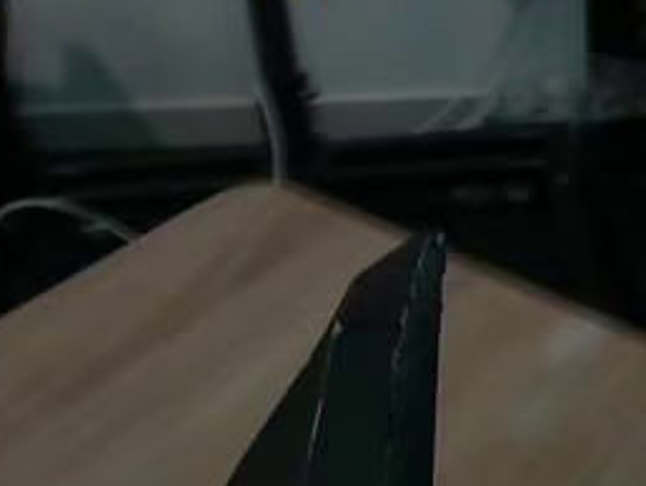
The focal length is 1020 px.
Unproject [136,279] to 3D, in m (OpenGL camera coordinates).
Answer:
(-0.087, -0.016, -0.519)

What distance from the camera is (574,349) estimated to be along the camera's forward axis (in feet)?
1.40

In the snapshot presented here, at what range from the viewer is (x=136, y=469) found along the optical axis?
41.9 centimetres

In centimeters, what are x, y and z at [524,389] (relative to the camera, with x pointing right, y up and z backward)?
(8.3, -6.0, -41.5)

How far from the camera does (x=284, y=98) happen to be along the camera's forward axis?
4.499 ft

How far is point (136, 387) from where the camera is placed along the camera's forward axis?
1.497 ft

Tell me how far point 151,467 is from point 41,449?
0.05 m

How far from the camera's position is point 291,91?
1373 millimetres

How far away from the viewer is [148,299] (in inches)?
19.86

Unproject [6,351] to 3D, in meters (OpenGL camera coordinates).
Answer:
(-0.138, -0.047, -0.492)

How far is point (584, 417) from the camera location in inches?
15.61

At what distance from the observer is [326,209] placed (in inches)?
21.28

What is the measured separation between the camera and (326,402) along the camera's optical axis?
0.265 ft
